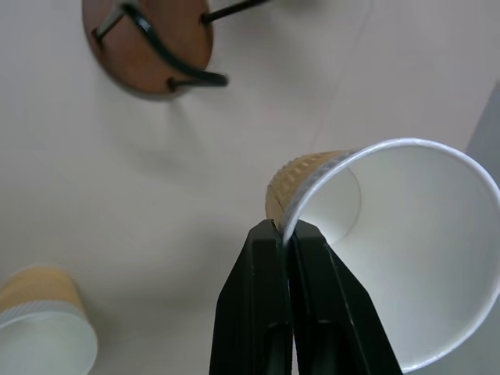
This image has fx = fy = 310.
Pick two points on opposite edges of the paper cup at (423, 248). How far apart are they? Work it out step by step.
True span ≈ 6.8 cm
Opposite edges: (334, 152), (486, 315)
Span in pixels = √((486 − 334)² + (315 − 152)²) = 223 px
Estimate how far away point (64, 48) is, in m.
0.23
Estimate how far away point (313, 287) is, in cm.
6.5
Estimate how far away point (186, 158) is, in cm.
30.7
